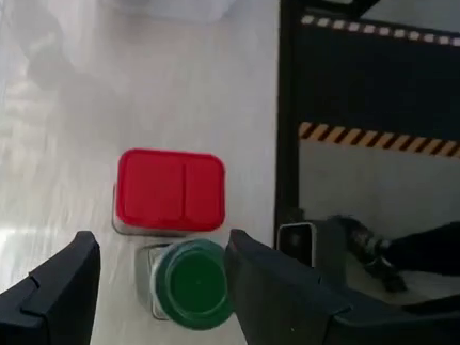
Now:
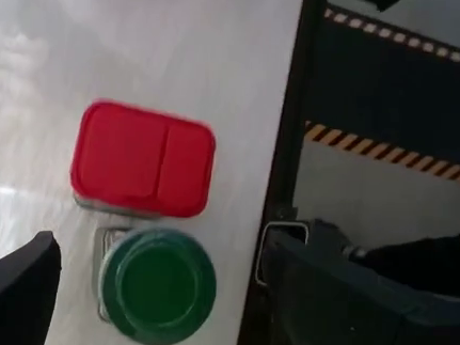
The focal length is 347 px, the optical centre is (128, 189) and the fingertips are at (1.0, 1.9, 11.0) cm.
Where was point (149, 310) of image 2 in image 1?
[193, 302]
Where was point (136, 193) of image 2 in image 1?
[169, 217]
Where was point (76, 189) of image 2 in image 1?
[122, 220]
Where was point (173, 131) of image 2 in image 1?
[189, 165]
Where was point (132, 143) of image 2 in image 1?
[160, 179]
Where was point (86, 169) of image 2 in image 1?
[128, 204]
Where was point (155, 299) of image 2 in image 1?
[196, 293]
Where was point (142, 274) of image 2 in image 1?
[183, 275]
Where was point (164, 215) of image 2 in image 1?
[193, 230]
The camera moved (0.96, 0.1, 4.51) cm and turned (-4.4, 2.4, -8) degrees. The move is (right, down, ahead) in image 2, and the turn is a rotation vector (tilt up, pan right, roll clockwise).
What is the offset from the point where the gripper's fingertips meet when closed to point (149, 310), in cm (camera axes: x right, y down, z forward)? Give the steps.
Same point in image 1: (193, 302)
Lens distortion: small
Corrected for the turn = (193, 302) rotated by (4.4, -2.4, 8) degrees = (163, 279)
Parallax in y = 279 − 310 = -31 px
Pixels from centre = 279 − 189 = 90 px
Depth = (focal length × move down − pixels from centre × move ahead) ÷ parallax = (347 × 0.1 − 90 × 4.51) ÷ (-31) = (34.7 − 405.9) ÷ (-31) = -371.2 ÷ (-31) = 12.0 cm
Right of the camera = (x − centre x) × depth ÷ focal length = (149 − 128) × 12.0 ÷ 347 = 0.7 cm
Down from the camera = (y − centre y) × depth ÷ focal length = (310 − 189) × 12.0 ÷ 347 = 4.2 cm
Offset = (right, down, depth) − fingertips = (0.7, 4.2, 12.0) − (1.0, 1.9, 11.0) = (-0.3, 2.3, 1.0) cm
Between the fingers? no
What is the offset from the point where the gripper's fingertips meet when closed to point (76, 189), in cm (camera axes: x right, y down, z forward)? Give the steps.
Same point in image 1: (122, 220)
Lens distortion: small
Corrected for the turn = (122, 220) rotated by (4.4, -2.4, 8) degrees = (105, 191)
Parallax in x = 105 − 76 = 29 px
Pixels from centre = 105 − 128 = -23 px
Depth = (focal length × move right − pixels from centre × move ahead) ÷ parallax = (347 × 0.96 − (-23) × 4.51) ÷ 29 = (333.12 − (-103.73)) ÷ 29 = 436.85 ÷ 29 = 15.1 cm
Right of the camera = (x − centre x) × depth ÷ focal length = (76 − 128) × 15.1 ÷ 347 = -2.3 cm
Down from the camera = (y − centre y) × depth ÷ focal length = (189 − 189) × 15.1 ÷ 347 = 0.0 cm
Offset = (right, down, depth) − fingertips = (-2.3, 0.0, 15.1) − (1.0, 1.9, 11.0) = (-3.3, -1.9, 4.1) cm
Between the fingers? no
